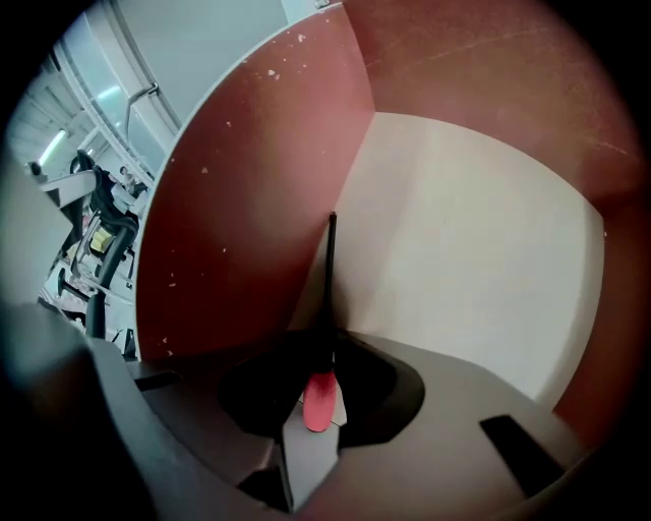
**how far between the spot at pixel (401, 129) and the spot at pixel (464, 229)
(Unit: cm) Don't use digits.**
Ten centimetres

**Please report the distance between the lens and the spot at pixel (464, 229). (Unit: cm) Don't use digits.**
Eight centimetres

**What is the distance between the camera and the spot at pixel (457, 162) in cm? Don't use digits.**
Eight centimetres

